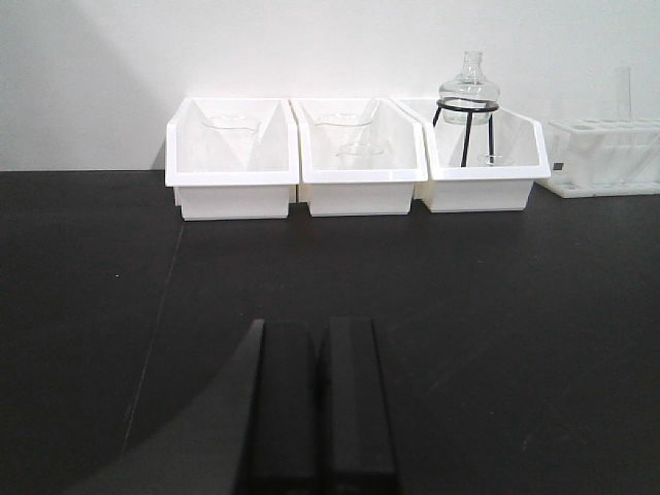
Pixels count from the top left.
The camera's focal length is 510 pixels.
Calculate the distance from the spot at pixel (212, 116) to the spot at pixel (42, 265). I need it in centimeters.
Roughly 34.7 cm

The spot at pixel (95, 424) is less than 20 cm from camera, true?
No

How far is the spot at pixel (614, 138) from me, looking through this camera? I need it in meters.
Roughly 0.717 m

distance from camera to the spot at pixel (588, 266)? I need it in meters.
Roughly 0.538 m

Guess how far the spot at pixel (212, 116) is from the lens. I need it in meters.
Roughly 0.769 m

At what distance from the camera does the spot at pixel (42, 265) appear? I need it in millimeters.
Roughly 514 mm

